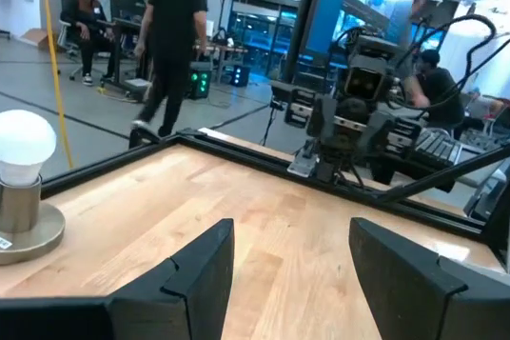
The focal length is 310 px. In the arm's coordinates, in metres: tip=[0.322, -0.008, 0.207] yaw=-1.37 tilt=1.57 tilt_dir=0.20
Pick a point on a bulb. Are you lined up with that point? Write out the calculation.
Bulb: pixel (19, 136)
Where the gripper would land if lowered straight down: below the picture
Error right in the picture ≈ -0.234 m
Error up in the picture ≈ 0.194 m
Picture right, in the arm's axes = (cos(yaw), sin(yaw)) = (cos(-1.37), sin(-1.37)) = (0.199, -0.980)
Picture up, in the arm's axes = (-sin(yaw), cos(yaw)) = (0.980, 0.199)
Move = error right · picture right + error up · picture up = -0.234 · (0.199, -0.980) + 0.194 · (0.980, 0.199) = (0.144, 0.268) m
New position = tip + move = (0.322, -0.008) + (0.144, 0.268) = (0.466, 0.260) m
Length of the move = √(0.144² + 0.268²) = 0.304 m
Lined up (within 0.02 m)? 0.304 ≥ 0.02, so no
